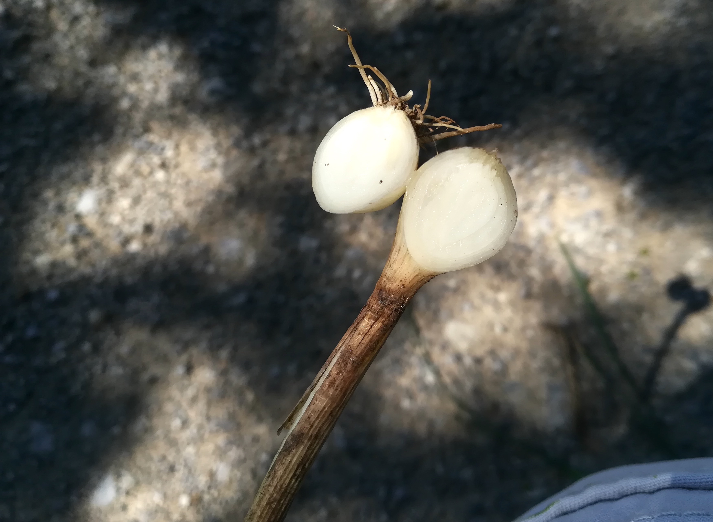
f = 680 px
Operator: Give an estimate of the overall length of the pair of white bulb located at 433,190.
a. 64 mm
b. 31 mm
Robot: b.
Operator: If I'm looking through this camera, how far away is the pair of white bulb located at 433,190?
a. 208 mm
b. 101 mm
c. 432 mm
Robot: b.
